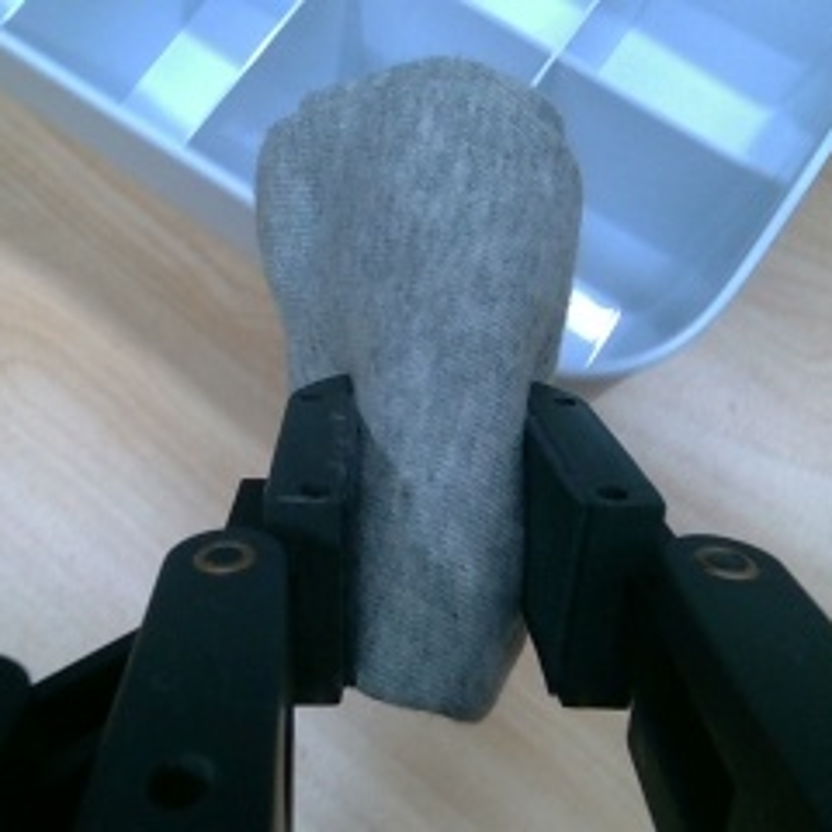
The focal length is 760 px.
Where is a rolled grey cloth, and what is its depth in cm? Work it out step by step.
Pixel: (424, 365)
Endpoints: (419, 60), (419, 708)
Apparent size = 708 - 60 = 648 px
Real size ≈ 7.5 cm
Distance = focal length × real size / apparent size = 760 × 7.5 / 648 = 8.8 cm
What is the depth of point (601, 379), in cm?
14.8
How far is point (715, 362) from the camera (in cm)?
22.2
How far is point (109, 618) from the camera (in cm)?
22.0
